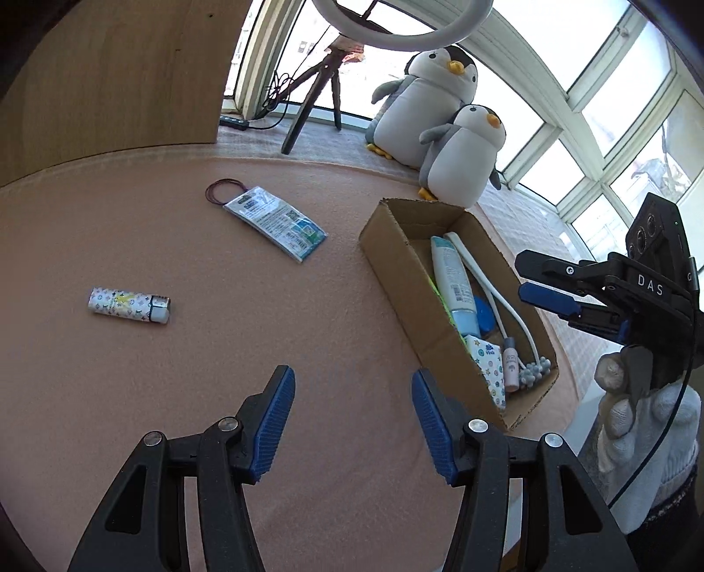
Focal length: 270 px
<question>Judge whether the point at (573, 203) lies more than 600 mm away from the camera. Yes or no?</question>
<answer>yes</answer>
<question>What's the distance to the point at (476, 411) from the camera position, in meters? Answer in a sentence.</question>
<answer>Along the camera's viewing axis, the point at (476, 411) is 0.201 m out.</answer>
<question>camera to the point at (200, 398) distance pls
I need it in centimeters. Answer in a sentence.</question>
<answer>The point at (200, 398) sits 16.5 cm from the camera.</answer>
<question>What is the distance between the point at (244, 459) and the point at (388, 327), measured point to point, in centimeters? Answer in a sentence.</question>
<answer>distance from the point at (244, 459) to the point at (388, 327) is roughly 21.5 cm</answer>
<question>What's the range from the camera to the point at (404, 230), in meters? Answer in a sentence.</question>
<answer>Looking through the camera, the point at (404, 230) is about 0.333 m away.</answer>
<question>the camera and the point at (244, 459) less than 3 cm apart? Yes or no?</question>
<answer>no</answer>
